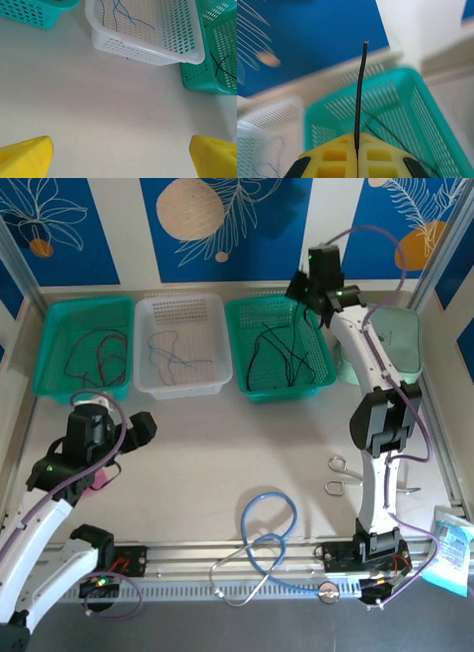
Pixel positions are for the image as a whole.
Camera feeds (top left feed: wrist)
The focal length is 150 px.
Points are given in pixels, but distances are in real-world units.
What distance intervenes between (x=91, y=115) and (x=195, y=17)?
331mm

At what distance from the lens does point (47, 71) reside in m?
0.265

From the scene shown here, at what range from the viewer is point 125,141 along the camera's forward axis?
0.292 m

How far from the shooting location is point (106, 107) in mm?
295

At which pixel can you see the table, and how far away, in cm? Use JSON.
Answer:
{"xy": [110, 111], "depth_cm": 29.7}

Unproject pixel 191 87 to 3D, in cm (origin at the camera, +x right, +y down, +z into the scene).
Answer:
(19.8, -0.3, 39.5)

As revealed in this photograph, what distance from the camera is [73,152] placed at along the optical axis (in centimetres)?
24.6

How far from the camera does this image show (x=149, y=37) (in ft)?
1.316

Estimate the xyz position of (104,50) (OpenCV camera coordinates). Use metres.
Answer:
(-0.031, -0.082, 0.315)

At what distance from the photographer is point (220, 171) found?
6.7 centimetres

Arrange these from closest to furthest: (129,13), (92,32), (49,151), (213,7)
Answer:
1. (49,151)
2. (92,32)
3. (129,13)
4. (213,7)

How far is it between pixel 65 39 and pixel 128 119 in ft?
0.695

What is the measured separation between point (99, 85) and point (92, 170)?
158mm

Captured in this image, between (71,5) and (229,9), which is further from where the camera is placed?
(229,9)

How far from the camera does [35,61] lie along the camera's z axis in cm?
26.1

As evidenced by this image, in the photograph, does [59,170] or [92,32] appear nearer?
[59,170]

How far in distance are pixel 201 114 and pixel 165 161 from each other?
7.31 inches

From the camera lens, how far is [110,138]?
280 mm
